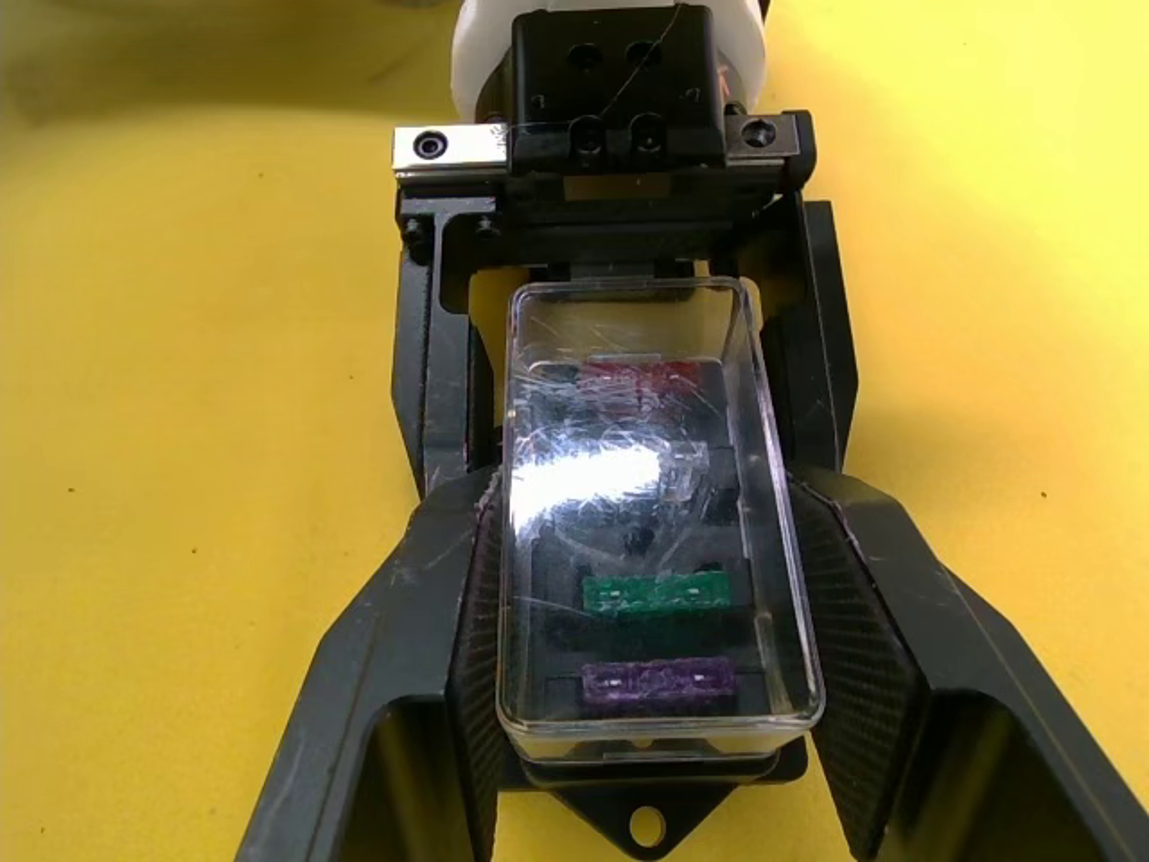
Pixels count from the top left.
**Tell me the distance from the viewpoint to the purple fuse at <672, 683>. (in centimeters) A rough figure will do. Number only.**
8

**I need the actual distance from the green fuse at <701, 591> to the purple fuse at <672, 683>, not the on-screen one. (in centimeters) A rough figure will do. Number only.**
1

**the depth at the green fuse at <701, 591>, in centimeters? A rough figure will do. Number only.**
8

